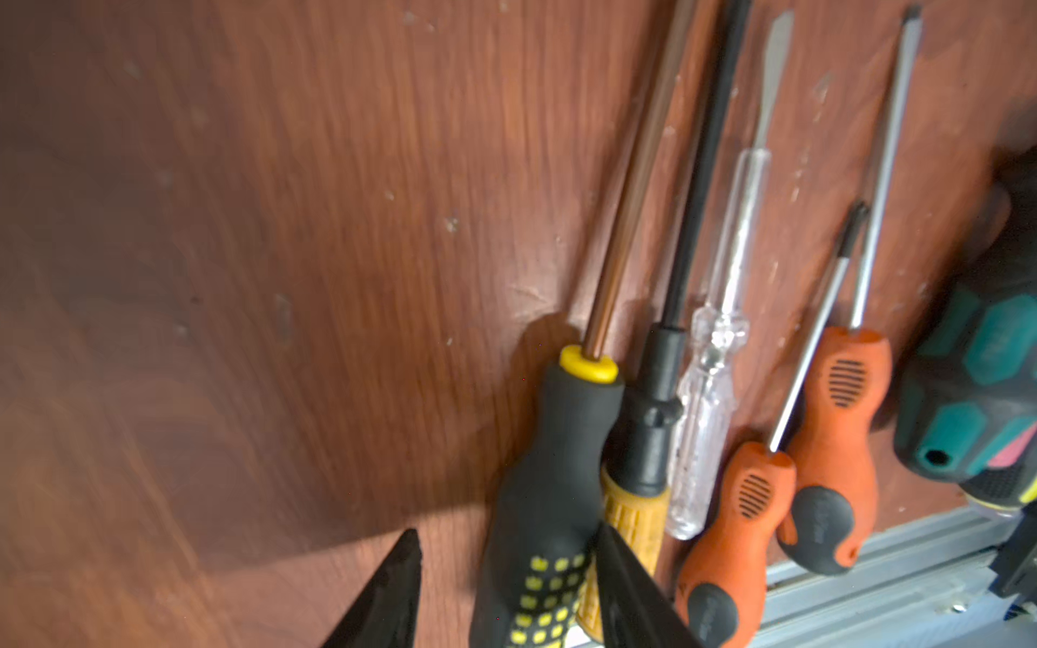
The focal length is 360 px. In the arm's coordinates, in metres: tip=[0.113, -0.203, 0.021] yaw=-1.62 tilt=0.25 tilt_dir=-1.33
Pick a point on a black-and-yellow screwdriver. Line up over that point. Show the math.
Black-and-yellow screwdriver: at (560, 448)
Going straight down, the gripper lands at: (508, 540)
Gap right in the image ≈ 0.013 m
Gap up in the image ≈ 0.025 m
Image right, in the arm's axes = (cos(yaw), sin(yaw)) = (cos(-1.62), sin(-1.62)) = (-0.049, -0.999)
Image up, in the arm's axes = (-sin(yaw), cos(yaw)) = (0.999, -0.049)
Move = gap right × image right + gap up × image up = 0.013 × (-0.049, -0.999) + 0.025 × (0.999, -0.049) = (0.024, -0.014) m
New position = tip + move = (0.113, -0.203) + (0.024, -0.014) = (0.137, -0.217) m
Length of the move = √(0.024² + (-0.014)²) = 0.028 m
Lined up already (within 0.02 m)? 0.028 ≥ 0.02, so no
